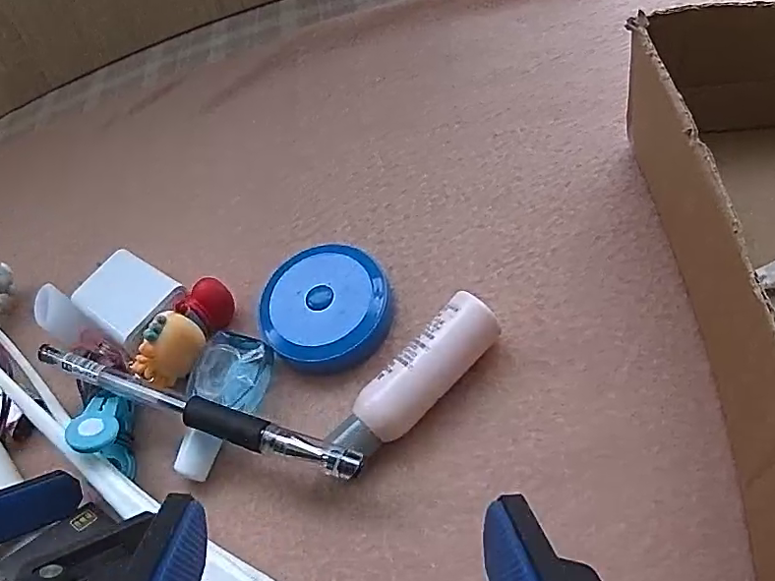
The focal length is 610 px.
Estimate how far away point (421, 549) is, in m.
0.18
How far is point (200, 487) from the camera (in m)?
0.22
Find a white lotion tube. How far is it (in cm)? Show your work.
Pixel: (462, 330)
Edge pixels: (348, 448), (486, 306)
Size in the image = √((486 − 348)² + (448 − 306)²) = 198 px
Physical size ≈ 6.3 cm
Depth = focal length × physical size / size in the image = 610 × 6.3 / 198 = 19.4 cm
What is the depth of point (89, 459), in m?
0.21
